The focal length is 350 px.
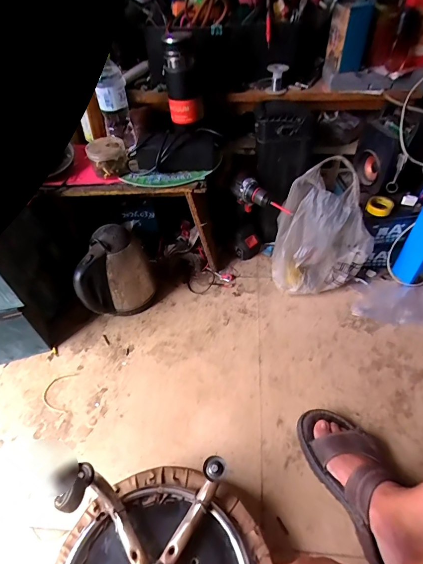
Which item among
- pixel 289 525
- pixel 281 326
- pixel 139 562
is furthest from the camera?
pixel 281 326

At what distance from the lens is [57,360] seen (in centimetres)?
83.8

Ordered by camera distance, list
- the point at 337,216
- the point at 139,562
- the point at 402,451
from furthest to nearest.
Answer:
the point at 337,216, the point at 402,451, the point at 139,562

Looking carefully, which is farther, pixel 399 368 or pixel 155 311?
pixel 155 311

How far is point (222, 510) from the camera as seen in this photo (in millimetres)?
550

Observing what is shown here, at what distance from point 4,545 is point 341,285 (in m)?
0.893

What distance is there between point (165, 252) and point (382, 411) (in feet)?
2.192

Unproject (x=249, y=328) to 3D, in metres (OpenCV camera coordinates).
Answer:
(0.095, 0.115, 0.863)

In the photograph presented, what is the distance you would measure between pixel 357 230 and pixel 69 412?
2.492 feet

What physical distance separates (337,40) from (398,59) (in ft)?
0.498

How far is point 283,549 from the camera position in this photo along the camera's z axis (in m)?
0.573

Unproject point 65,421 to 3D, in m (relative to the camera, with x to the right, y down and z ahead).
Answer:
(-0.310, 0.297, 0.739)

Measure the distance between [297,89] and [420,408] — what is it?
78.9 centimetres

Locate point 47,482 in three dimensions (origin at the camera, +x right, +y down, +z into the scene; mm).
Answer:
(-312, 381, 659)

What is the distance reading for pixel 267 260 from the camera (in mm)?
1009

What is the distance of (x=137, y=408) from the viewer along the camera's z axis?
0.754 m

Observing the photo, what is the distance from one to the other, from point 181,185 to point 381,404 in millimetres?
647

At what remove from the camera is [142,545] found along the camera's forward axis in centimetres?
52.1

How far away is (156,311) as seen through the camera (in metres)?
0.919

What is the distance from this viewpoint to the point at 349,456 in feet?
1.968

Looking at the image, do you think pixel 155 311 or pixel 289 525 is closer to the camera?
pixel 289 525

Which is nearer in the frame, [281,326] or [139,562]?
[139,562]

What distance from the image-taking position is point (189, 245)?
986 mm
